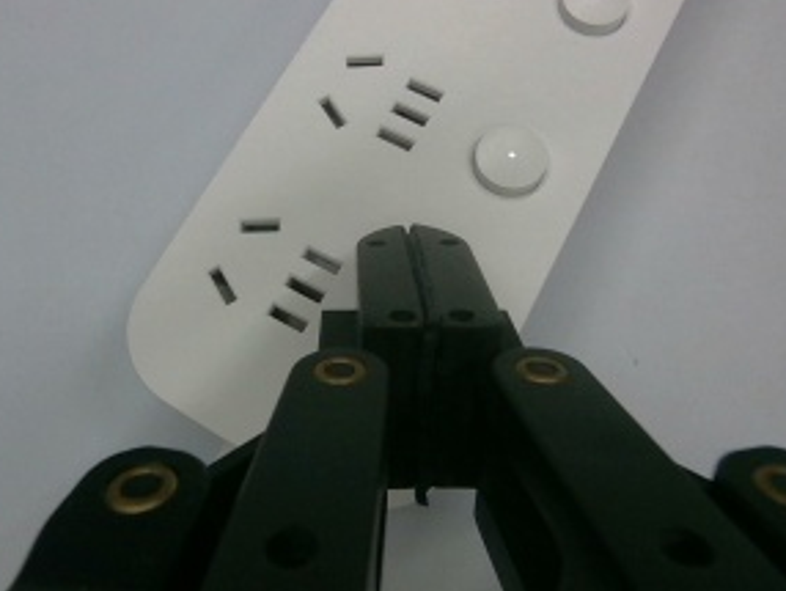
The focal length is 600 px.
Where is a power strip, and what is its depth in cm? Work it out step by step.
Pixel: (441, 119)
Edge pixels: (275, 86), (547, 267)
Apparent size = sqrt((547 - 275)^2 + (267 - 86)^2) = 327 px
Real size ≈ 7.1 cm
Distance = focal length * real size / apparent size = 600 * 7.1 / 327 = 13.0 cm
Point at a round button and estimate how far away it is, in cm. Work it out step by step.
Pixel: (509, 147)
Edge pixels: (474, 160), (548, 160)
Apparent size = 548 - 474 = 74 px
Real size ≈ 1.5 cm
Distance = focal length * real size / apparent size = 600 * 1.5 / 74 = 12.2 cm
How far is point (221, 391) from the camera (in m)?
0.115
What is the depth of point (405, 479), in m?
0.089
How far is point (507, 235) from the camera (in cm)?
12.0
